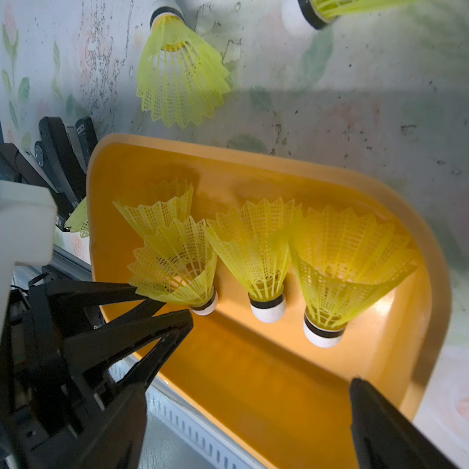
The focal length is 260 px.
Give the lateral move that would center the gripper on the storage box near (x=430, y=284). right: 6.7cm
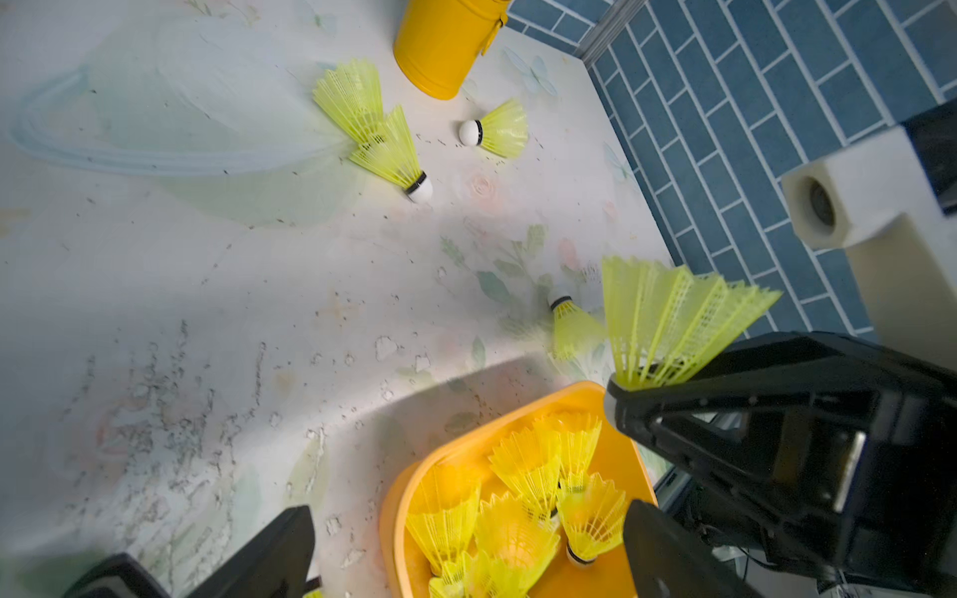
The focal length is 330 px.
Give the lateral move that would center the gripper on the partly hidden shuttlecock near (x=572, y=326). right: 11.8cm
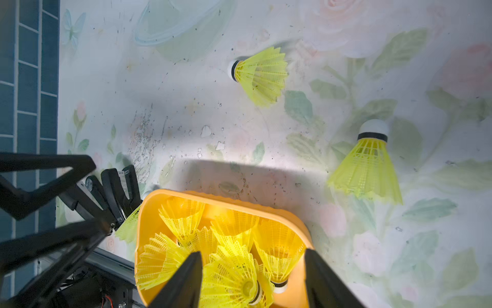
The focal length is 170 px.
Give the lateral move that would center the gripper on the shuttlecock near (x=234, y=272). left: 1.7cm
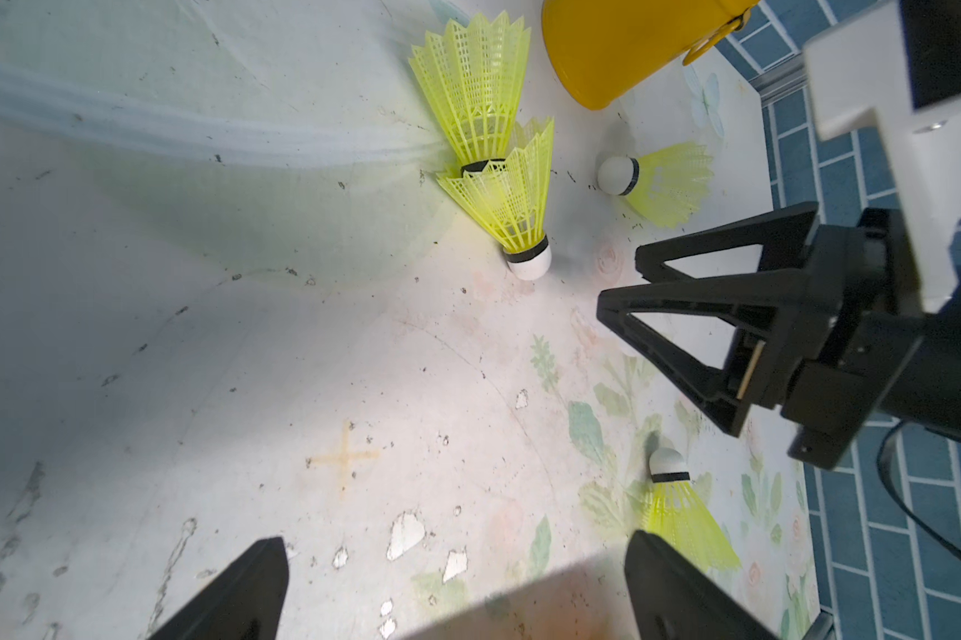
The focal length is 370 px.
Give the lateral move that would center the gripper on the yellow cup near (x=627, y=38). right: 11.5cm
